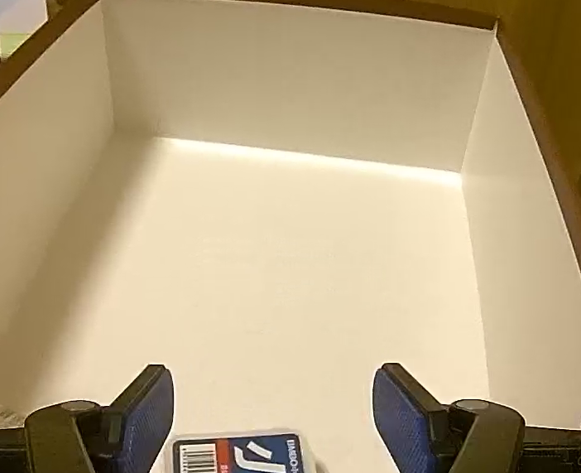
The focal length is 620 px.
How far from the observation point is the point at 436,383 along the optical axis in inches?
11.33

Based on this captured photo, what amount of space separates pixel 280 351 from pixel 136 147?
0.19 meters

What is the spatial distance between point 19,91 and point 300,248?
0.17 meters

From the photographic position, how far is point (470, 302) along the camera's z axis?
32.6cm

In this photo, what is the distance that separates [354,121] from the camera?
15.28 inches

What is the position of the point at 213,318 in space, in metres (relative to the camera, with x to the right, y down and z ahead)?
(-0.039, 0.041, 0.310)

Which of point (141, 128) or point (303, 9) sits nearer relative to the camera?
point (303, 9)

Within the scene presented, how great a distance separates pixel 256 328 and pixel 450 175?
179 millimetres

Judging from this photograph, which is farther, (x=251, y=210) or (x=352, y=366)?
(x=251, y=210)

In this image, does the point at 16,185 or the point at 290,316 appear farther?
the point at 290,316

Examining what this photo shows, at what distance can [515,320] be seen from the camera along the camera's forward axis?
260 millimetres

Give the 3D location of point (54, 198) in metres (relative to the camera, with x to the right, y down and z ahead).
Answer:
(-0.132, -0.021, 0.330)

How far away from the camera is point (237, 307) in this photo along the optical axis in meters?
0.32

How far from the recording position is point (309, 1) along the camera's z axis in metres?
0.34

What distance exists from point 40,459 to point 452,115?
13.63 inches

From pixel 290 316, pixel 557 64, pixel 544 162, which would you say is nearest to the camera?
pixel 544 162

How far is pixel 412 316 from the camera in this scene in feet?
1.04

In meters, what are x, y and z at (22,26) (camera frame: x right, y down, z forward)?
(-0.260, -0.205, 0.541)

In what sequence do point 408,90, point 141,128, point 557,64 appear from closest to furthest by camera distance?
point 408,90 < point 141,128 < point 557,64

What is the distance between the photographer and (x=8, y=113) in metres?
0.26

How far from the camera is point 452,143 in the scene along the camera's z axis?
1.282ft

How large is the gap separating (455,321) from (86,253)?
0.20m

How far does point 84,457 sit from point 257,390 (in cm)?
20.6
